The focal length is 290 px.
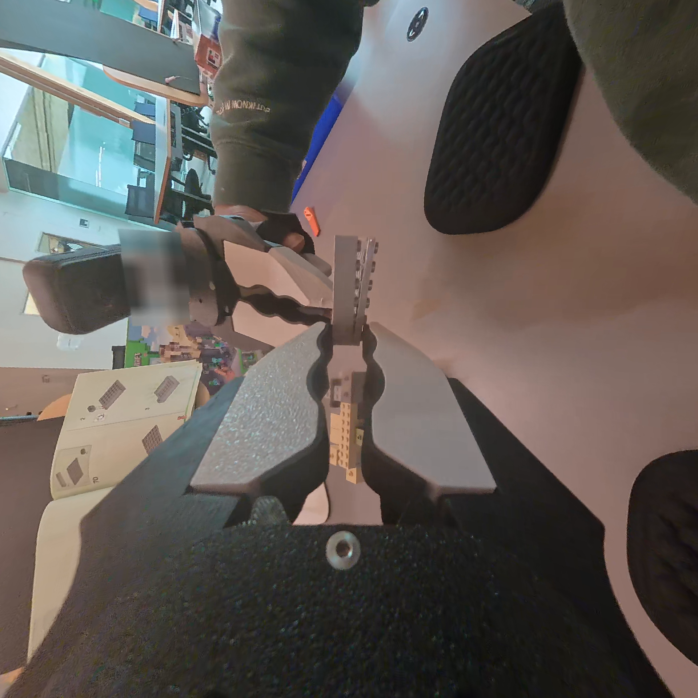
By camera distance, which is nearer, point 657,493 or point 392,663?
point 392,663

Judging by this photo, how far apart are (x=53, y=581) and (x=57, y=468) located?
0.435 ft

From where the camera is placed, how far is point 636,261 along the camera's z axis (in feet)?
0.682

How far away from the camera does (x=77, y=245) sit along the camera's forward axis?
14.898 feet

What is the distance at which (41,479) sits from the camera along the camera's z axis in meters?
0.401

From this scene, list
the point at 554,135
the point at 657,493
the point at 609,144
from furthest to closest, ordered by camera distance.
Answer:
1. the point at 554,135
2. the point at 609,144
3. the point at 657,493

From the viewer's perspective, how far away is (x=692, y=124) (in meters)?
0.161

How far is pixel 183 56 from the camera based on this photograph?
86.4 cm

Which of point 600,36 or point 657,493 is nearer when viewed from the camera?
point 600,36

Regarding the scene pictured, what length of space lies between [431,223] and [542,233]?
11.7cm

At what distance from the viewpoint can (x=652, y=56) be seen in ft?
0.485

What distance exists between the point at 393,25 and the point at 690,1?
0.447 meters

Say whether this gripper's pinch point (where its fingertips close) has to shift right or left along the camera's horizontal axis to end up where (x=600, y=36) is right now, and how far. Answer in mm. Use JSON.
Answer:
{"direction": "right", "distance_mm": 134}

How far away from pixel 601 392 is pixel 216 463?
0.265 metres

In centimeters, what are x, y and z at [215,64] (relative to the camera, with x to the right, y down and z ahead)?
(-34.7, -73.5, 75.7)

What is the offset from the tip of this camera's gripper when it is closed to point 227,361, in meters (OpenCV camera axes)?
(-0.270, 0.037, 0.510)

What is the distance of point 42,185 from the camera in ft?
15.272

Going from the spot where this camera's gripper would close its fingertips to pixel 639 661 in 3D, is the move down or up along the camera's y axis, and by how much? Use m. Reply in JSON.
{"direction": "down", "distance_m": 0.054}

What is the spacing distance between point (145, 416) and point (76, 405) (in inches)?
4.48

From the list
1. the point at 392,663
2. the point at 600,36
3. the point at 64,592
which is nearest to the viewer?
the point at 392,663

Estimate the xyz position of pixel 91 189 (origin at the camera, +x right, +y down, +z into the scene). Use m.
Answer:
(-4.319, -2.667, 4.910)

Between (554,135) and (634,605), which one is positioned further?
(554,135)

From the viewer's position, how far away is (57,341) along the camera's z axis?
12.911 feet

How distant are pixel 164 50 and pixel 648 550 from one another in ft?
4.566

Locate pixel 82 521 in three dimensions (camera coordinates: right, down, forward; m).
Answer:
(-0.305, 0.197, 0.335)

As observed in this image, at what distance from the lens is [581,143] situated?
0.238 m

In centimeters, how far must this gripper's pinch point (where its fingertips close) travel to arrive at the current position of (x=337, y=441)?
19.4
